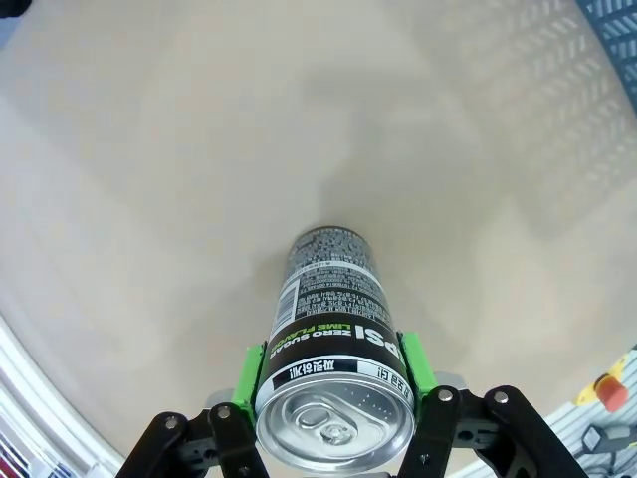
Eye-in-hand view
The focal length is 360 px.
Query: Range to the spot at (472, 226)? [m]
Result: 0.229 m
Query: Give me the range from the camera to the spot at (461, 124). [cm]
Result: 21.0 cm
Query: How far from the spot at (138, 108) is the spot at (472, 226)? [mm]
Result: 245 mm
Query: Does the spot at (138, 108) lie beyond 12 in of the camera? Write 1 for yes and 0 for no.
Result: 0
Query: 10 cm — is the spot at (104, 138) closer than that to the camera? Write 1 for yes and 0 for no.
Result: 0
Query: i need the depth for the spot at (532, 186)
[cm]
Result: 21.9 cm
